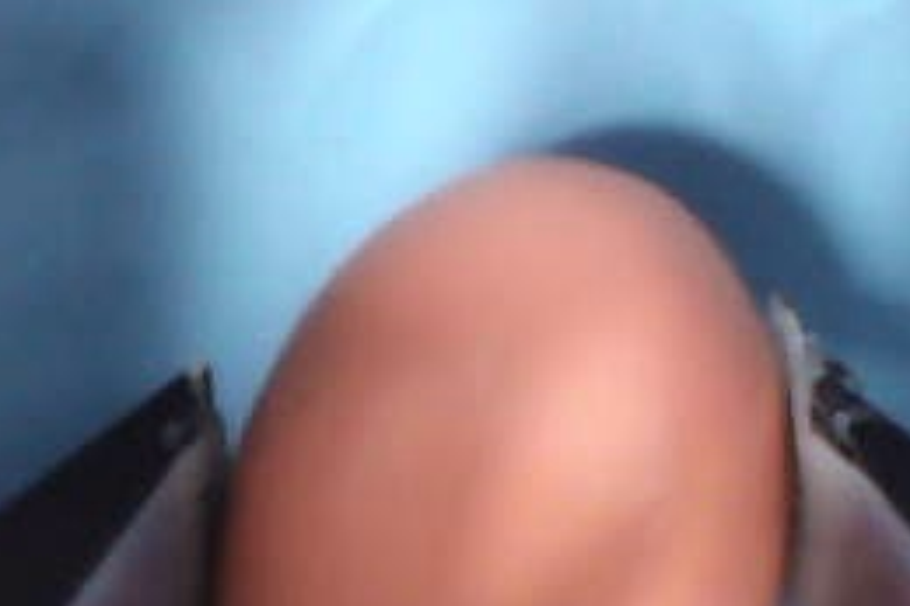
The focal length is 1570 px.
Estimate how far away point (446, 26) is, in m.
0.133
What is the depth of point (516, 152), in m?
0.140
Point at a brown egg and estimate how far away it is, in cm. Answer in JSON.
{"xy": [502, 565], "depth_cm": 10.3}
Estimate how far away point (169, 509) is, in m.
0.108
